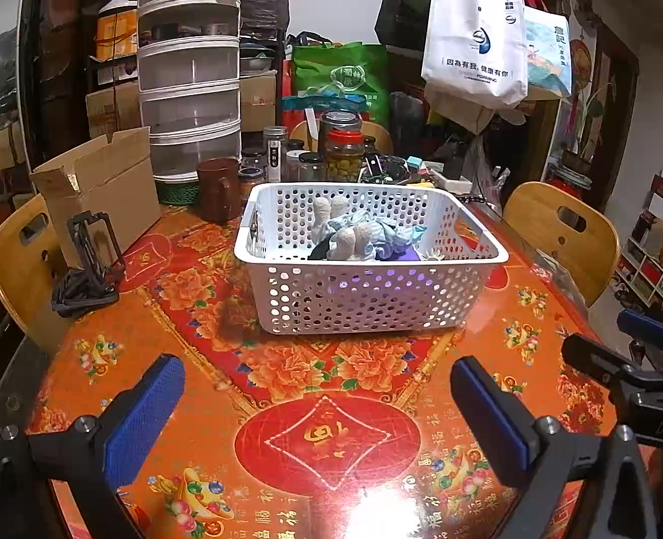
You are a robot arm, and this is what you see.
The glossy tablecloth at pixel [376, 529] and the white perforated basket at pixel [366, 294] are 24 centimetres apart.
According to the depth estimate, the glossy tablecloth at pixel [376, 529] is 20 centimetres from the camera.
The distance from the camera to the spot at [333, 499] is 23 centimetres.
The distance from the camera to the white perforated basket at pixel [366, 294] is 33 centimetres.
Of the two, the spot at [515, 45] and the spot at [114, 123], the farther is the spot at [114, 123].
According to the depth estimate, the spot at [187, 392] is 30 centimetres from the camera.
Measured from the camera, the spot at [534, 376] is 34 centimetres away.
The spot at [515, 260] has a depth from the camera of 57 centimetres.
